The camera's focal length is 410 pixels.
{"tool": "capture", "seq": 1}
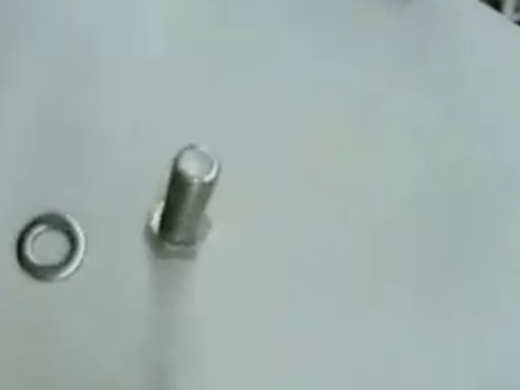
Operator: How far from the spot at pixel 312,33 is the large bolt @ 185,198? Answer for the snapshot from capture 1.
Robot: 23.2 centimetres
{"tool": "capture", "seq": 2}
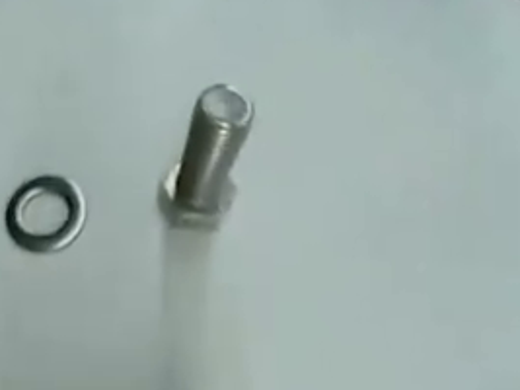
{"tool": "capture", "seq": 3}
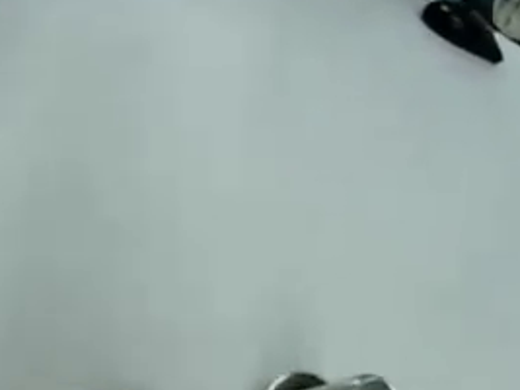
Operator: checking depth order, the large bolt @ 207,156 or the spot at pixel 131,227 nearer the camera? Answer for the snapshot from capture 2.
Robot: the large bolt @ 207,156
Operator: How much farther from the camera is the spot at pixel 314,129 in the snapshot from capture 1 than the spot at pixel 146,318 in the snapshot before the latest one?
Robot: 12.6 centimetres
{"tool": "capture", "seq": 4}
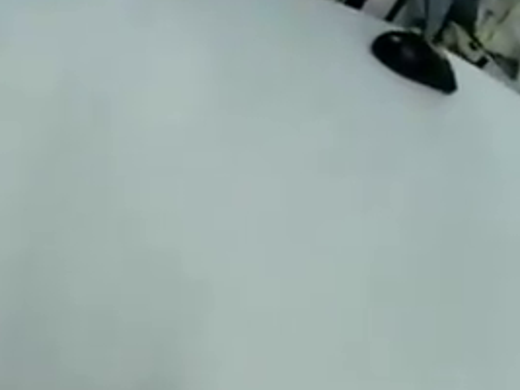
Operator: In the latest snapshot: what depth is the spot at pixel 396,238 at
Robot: 28.2 centimetres
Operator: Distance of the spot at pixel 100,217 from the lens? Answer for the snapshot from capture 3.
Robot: 17.2 centimetres
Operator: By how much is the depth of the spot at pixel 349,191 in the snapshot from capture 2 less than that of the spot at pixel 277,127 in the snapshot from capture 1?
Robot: 5.8 centimetres
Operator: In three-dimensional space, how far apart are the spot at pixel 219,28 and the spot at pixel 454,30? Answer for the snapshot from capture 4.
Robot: 197.7 centimetres
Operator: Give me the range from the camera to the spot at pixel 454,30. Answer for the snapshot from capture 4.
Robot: 184.8 centimetres
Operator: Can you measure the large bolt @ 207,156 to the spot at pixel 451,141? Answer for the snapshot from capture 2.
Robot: 19.4 centimetres
